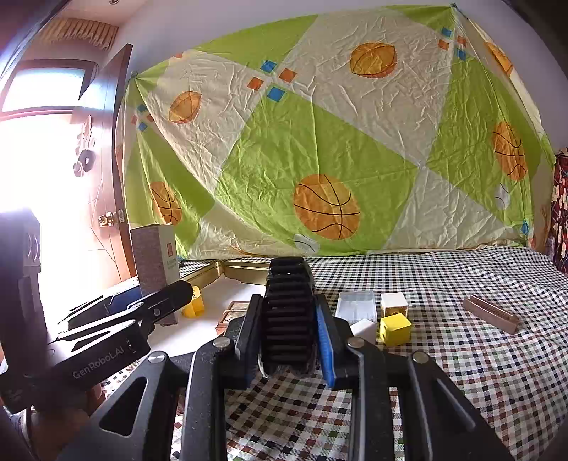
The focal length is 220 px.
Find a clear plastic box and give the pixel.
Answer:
[356,305]

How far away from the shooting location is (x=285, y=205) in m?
0.527

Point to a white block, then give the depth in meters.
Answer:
(363, 330), 0.194 meters

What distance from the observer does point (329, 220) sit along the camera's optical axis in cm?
50.4

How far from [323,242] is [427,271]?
260 millimetres

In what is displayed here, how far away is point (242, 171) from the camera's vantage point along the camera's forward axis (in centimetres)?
53.6

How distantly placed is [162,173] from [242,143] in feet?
1.045

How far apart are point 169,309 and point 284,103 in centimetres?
52.1

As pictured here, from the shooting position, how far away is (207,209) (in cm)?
62.0

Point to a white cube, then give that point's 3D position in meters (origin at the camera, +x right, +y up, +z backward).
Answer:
[393, 302], at (0.133, -0.072, -0.243)

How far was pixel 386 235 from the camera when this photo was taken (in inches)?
18.79

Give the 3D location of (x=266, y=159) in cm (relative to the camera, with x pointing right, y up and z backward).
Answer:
(-4.9, 20.8, -50.9)

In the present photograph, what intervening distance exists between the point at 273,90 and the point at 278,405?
24.27 inches

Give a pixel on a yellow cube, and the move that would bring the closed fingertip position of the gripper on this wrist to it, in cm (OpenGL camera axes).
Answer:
(394, 327), offset (11.5, -5.4, -7.3)

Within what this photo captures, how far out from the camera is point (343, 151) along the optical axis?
0.454 meters

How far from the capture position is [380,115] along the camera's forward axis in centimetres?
40.6

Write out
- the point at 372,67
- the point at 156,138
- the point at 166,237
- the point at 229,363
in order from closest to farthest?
the point at 229,363 < the point at 166,237 < the point at 372,67 < the point at 156,138

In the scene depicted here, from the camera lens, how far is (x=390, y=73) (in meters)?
0.365

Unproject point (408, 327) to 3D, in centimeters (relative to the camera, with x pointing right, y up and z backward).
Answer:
(13.3, -9.1, -19.9)

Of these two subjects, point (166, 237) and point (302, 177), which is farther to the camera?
point (302, 177)

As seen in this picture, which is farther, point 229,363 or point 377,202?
point 377,202
